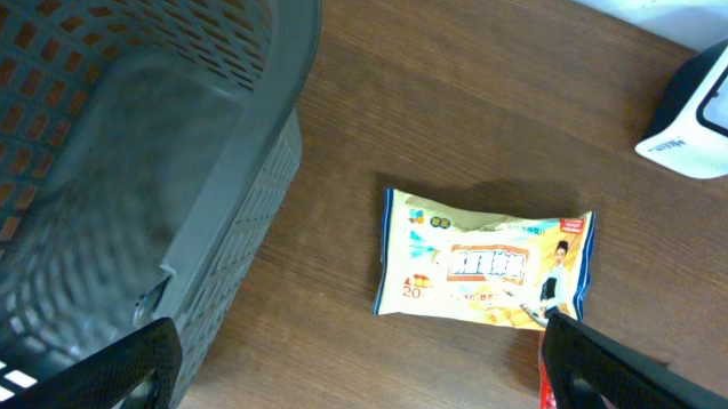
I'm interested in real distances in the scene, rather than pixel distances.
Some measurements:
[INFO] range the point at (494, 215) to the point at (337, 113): 0.21 meters.
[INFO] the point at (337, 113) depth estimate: 0.43 meters.
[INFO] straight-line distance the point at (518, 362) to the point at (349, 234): 0.24 meters.
